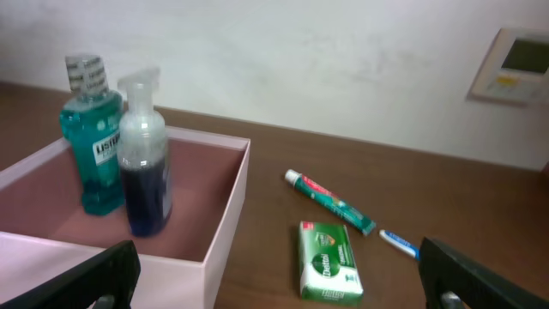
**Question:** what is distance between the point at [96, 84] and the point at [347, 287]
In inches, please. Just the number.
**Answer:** 12.2

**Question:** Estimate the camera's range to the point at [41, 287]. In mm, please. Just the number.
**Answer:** 63

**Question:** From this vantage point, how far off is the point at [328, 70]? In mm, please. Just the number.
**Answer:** 563

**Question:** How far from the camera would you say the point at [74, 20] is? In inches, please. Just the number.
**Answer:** 22.5

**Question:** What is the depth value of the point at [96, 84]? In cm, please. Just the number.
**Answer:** 27.2

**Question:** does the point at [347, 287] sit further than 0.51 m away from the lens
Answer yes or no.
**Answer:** no

